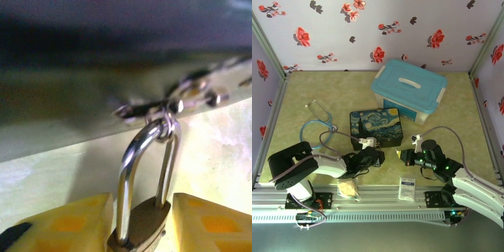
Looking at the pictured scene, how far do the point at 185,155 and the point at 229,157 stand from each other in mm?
41

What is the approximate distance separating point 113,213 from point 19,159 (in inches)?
1.83

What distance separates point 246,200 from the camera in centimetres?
14.1

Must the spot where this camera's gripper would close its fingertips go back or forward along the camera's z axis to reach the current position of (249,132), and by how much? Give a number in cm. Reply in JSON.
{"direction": "forward", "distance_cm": 6.4}

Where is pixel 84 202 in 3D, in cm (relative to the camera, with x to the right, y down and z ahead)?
(-1.6, 2.9, 8.0)

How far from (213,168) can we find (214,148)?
14 mm

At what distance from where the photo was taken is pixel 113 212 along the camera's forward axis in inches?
3.67

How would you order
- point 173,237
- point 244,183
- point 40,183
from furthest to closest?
point 244,183, point 173,237, point 40,183

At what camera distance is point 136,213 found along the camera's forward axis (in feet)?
0.279

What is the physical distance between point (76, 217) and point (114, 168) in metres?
0.037

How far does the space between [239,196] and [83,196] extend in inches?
4.29

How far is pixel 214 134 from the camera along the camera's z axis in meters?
0.141

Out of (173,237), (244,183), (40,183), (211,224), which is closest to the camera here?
(211,224)

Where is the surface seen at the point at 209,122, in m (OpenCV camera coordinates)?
(0.059, -0.002, 0.142)

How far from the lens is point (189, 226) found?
0.218 feet

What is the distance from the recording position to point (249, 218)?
0.213 ft

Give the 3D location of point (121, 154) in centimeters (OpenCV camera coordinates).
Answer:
(-0.2, 1.5, 10.8)

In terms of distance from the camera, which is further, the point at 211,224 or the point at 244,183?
the point at 244,183

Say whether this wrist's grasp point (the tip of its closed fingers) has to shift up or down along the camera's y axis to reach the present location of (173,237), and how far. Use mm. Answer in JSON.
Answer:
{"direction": "down", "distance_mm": 31}

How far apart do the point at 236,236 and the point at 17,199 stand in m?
0.079

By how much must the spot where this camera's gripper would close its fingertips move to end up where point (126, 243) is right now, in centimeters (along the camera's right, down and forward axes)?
(-0.7, 1.2, -2.2)

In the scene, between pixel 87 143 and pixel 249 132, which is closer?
pixel 87 143

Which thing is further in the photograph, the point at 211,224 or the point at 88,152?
the point at 88,152

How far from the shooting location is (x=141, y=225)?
0.259ft

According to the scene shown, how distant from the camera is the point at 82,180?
9.6cm

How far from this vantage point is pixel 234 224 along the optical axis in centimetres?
6.4

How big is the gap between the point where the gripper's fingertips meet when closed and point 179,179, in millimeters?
34
